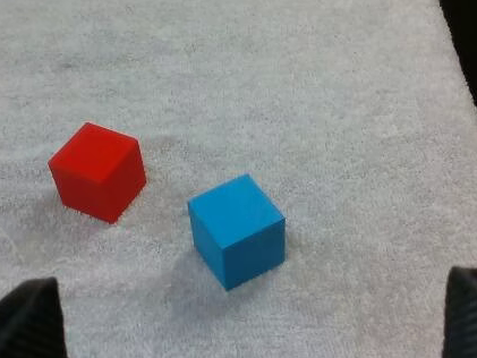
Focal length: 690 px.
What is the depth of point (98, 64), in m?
0.517
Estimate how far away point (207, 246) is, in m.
0.365
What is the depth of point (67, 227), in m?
0.409
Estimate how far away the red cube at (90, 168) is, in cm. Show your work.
Physical span ≈ 5.4 cm
Edges: (55, 155), (141, 187)
Span in pixels = √((141 − 55)² + (187 − 155)²) = 92 px
Distance from the camera = focal length × physical span / span in pixels = 690 × 5.4 / 92 = 40.5 cm
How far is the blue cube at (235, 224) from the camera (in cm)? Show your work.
Physical span ≈ 5.2 cm
Edges: (217, 187), (260, 273)
Span in pixels = √((260 − 217)² + (273 − 187)²) = 96 px
Distance from the camera = focal length × physical span / span in pixels = 690 × 5.2 / 96 = 37.4 cm
